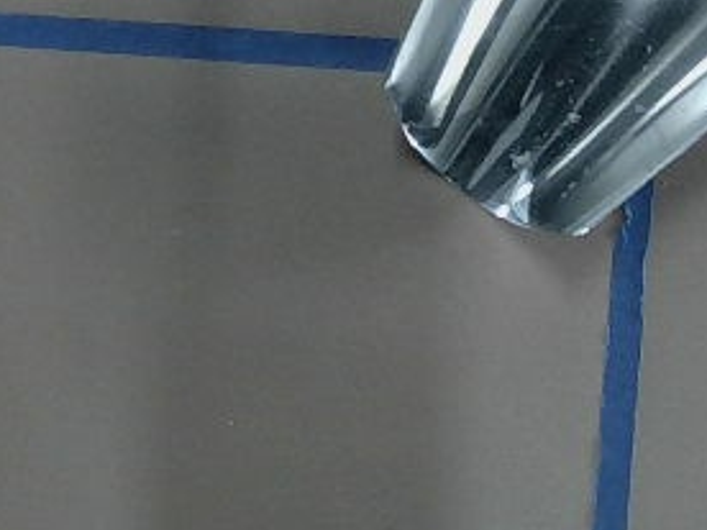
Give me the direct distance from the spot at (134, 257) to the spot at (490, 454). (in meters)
0.119
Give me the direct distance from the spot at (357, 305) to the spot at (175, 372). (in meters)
0.058
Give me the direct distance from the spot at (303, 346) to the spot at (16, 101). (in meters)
0.112
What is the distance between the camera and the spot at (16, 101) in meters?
0.362
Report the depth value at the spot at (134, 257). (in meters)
0.360
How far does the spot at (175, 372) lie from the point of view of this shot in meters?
0.361
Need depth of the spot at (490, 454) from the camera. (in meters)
0.346
